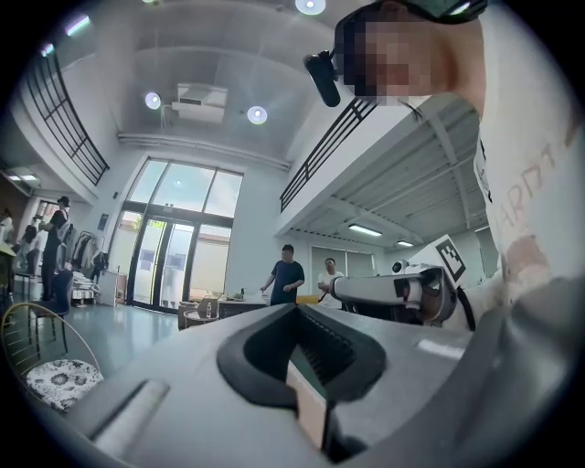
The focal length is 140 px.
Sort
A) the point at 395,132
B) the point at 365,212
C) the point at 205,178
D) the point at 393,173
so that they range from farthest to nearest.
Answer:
the point at 205,178 > the point at 365,212 > the point at 393,173 > the point at 395,132

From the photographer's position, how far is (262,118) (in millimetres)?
2776

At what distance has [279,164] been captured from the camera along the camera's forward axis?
13.416ft

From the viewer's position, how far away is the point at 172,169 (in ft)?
10.473

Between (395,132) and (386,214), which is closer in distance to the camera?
(395,132)

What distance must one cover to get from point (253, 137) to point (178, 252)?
3.906 meters

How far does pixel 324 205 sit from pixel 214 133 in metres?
4.273

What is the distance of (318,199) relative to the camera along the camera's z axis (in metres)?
2.110

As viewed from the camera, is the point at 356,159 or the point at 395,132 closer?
the point at 395,132

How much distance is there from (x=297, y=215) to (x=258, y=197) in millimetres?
1774

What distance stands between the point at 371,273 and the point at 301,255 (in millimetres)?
3276

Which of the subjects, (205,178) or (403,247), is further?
(403,247)

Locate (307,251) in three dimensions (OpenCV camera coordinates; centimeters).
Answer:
(41.7, 52.6, 403.0)

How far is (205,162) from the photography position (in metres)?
3.537

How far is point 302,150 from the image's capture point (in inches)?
138.24

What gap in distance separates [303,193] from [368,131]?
1543 millimetres

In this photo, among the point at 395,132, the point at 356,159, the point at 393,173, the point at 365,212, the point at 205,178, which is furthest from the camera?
the point at 205,178

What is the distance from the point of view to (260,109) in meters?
2.607

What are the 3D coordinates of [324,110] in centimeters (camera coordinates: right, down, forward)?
(73.3, -289.9, 252.5)

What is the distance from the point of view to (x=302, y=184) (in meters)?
2.994

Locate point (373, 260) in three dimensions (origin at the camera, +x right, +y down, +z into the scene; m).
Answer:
(3.288, 1.071, 5.156)

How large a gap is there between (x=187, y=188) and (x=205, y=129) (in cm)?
204.0

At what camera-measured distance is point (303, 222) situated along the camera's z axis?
3.492 meters
